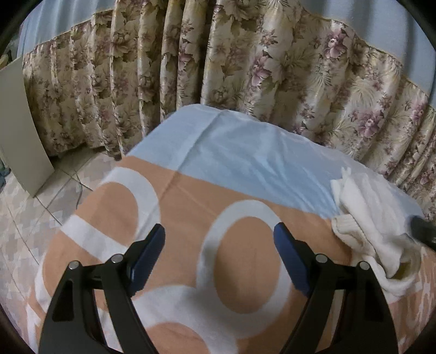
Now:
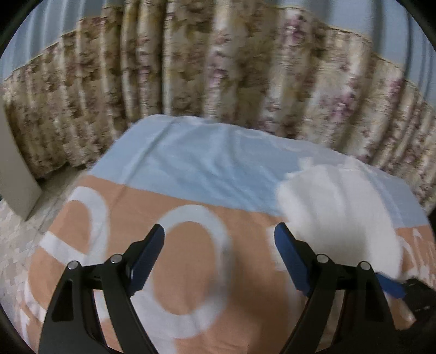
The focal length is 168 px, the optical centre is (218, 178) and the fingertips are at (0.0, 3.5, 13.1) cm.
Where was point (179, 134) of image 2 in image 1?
[229, 127]
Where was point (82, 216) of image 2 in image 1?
[123, 201]
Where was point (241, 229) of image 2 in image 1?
[296, 228]
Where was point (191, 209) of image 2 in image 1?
[251, 204]
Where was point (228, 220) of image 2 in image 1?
[285, 218]
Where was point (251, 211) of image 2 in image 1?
[306, 212]
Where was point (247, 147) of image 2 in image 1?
[292, 150]
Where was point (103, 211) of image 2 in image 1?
[151, 198]
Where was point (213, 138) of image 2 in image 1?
[262, 136]
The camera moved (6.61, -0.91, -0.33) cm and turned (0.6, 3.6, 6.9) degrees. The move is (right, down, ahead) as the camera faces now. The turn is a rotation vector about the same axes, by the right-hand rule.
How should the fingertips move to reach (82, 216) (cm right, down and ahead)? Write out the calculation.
In image 1: (123, 201)
Lens distortion: too large to triangulate
Estimated depth ≈ 16.4 cm
Right of the camera ≈ -18.1 cm
Down from the camera ≈ 5.0 cm
Offset = (right, down, depth) − fingertips = (-18.1, 5.0, 16.4) − (0.0, 3.5, 13.1) = (-18.1, 1.5, 3.3) cm
Would closing now pinch that exact spot? no
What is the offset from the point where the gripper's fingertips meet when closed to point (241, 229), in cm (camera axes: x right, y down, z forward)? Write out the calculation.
In image 1: (296, 228)
Lens distortion: too large to triangulate
Estimated depth ≈ 19.6 cm
Right of the camera ≈ 2.7 cm
Down from the camera ≈ 6.1 cm
Offset = (right, down, depth) − fingertips = (2.7, 6.1, 19.6) − (0.0, 3.5, 13.1) = (2.7, 2.6, 6.5) cm
Would closing now pinch that exact spot? no
